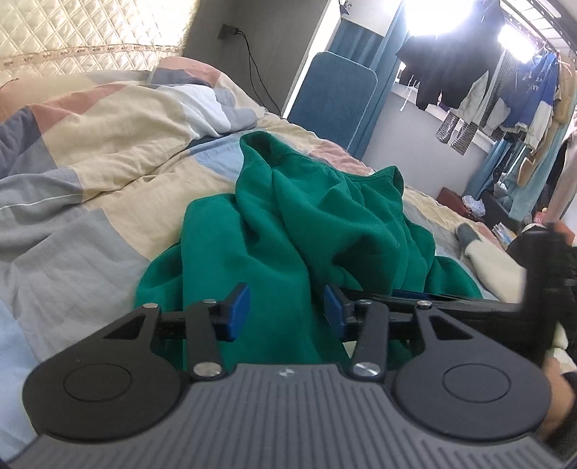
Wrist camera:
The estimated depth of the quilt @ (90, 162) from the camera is 29.4 cm.
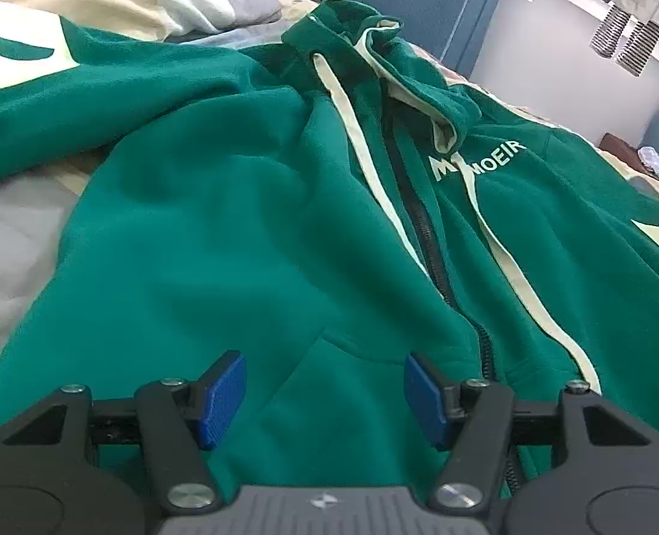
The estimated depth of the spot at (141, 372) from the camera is 17.8 cm.
